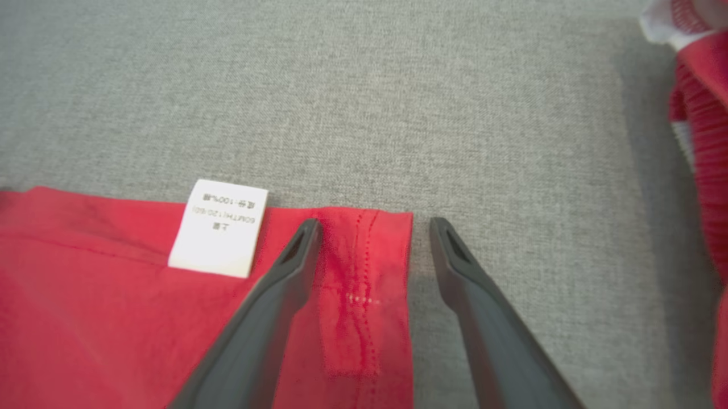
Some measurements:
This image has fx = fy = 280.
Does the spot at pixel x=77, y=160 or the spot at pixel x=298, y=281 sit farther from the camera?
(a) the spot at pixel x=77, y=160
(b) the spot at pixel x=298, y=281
(a) the spot at pixel x=77, y=160
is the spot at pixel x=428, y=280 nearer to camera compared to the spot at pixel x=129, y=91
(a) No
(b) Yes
(b) Yes
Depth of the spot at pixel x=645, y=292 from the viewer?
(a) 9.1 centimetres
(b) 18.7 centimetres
(a) 9.1 centimetres
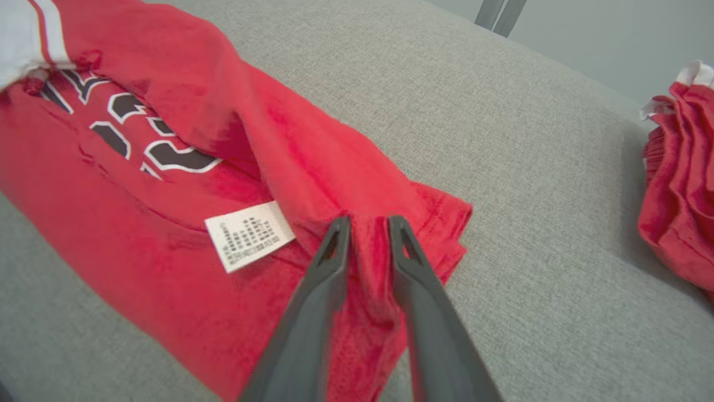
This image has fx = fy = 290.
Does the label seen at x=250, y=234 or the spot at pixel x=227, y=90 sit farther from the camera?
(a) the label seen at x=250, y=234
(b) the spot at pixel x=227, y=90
(b) the spot at pixel x=227, y=90
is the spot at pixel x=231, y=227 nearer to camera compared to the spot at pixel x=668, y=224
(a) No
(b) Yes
(b) Yes
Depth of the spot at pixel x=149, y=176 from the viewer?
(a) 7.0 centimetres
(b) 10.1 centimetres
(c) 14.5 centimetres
(c) 14.5 centimetres
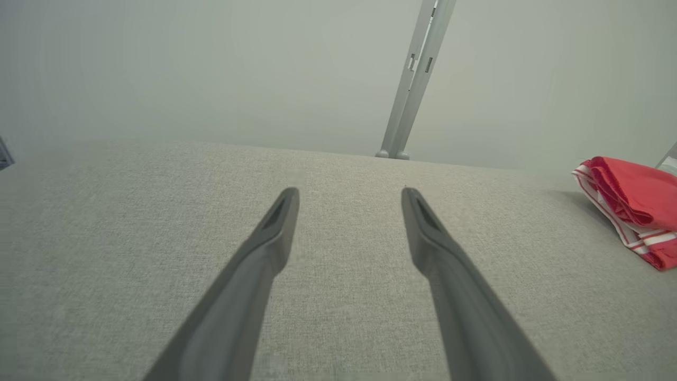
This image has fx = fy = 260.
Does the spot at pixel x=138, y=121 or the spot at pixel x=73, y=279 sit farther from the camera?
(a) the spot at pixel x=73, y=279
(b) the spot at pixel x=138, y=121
(b) the spot at pixel x=138, y=121
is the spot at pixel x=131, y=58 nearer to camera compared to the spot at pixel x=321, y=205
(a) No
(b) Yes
(a) No
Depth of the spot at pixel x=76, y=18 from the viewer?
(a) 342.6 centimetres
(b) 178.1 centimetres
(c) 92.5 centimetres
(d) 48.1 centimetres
(d) 48.1 centimetres
